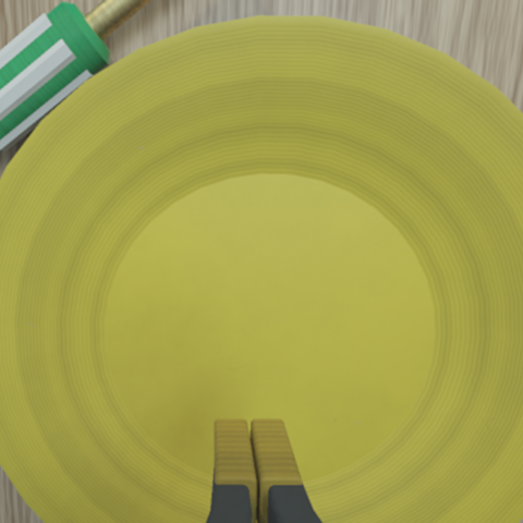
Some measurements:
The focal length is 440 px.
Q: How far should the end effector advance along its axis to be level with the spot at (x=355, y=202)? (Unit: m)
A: 0.071
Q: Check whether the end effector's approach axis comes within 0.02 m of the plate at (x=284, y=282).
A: no
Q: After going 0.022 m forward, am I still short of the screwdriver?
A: yes
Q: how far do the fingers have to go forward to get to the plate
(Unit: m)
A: 0.072
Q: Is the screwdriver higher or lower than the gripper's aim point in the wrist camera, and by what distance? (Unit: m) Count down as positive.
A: -0.106
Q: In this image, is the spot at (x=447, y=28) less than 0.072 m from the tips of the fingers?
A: no
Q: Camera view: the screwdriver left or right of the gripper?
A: left
